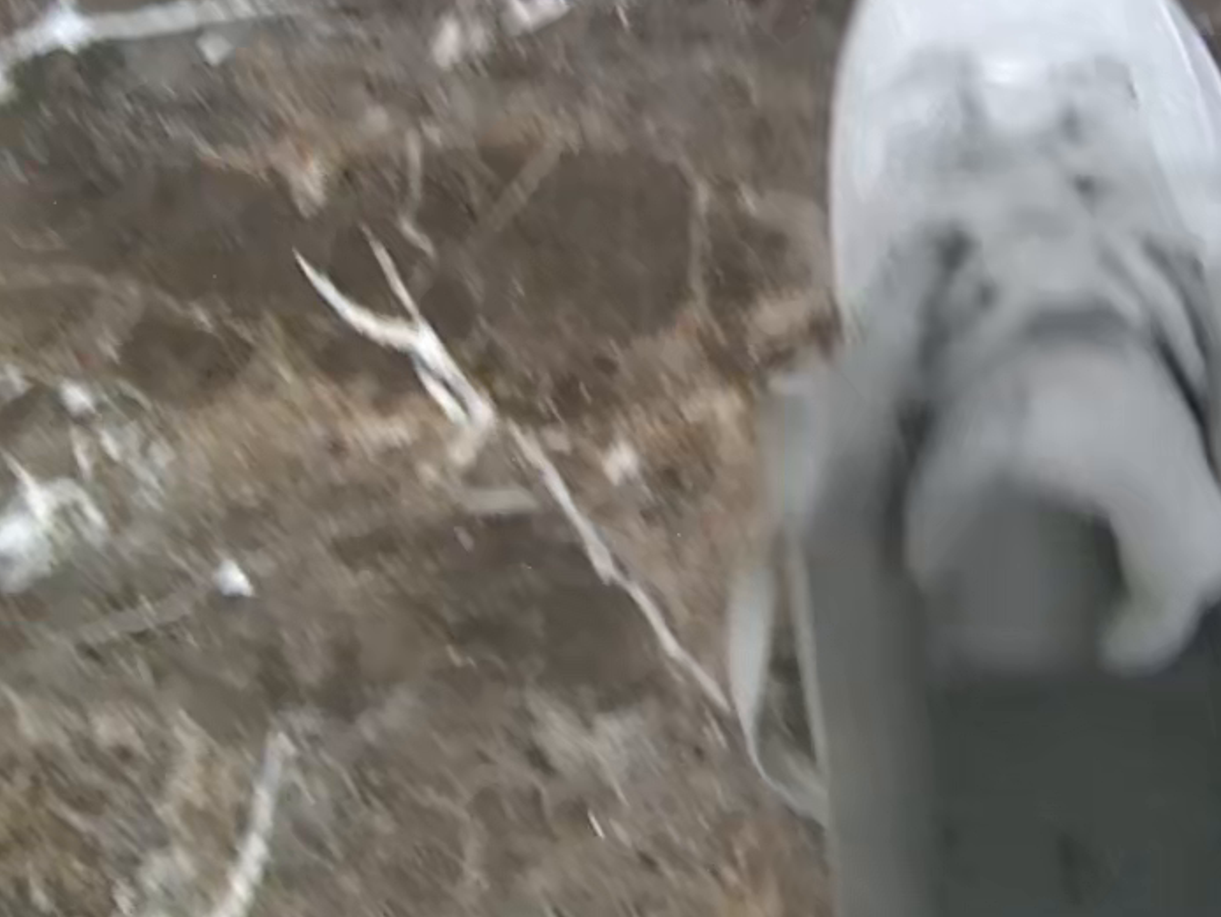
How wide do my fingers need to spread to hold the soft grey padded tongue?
4.1 centimeters

